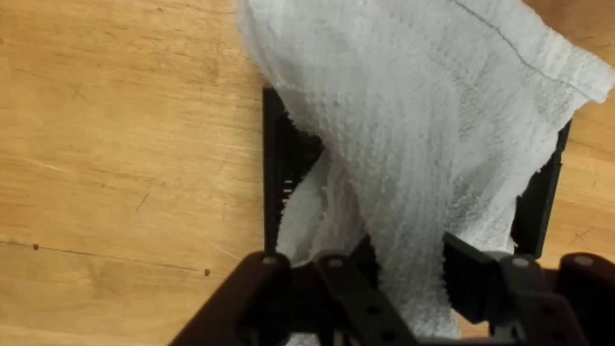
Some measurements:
the towel located at <392, 105> camera range (millimetres):
136
point <117, 32> distance from lens (millimetres):
300
measured depth of point <190, 292> (millimetres):
362
estimated 3D distance, the towel located at <392, 105> to point <39, 248> (millimetres):
330
point <39, 248>-point <385, 325> closer to camera:
point <385, 325>
point <611, 32> depth from viewpoint (millimetres):
300
depth reading for point <595, 179> (millimetres):
334
